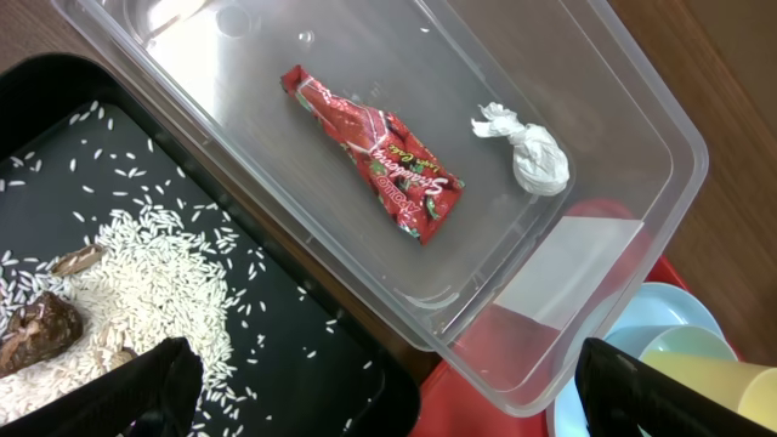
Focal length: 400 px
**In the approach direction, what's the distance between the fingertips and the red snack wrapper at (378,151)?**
18 centimeters from the fingertips.

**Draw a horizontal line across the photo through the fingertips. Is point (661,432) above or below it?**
In the photo, point (661,432) is below the fingertips.

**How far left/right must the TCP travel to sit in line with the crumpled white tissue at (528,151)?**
10 centimeters to the right.

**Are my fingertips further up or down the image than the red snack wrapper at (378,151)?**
In the image, the fingertips appear further down.

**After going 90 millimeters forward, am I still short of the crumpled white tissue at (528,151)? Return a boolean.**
true

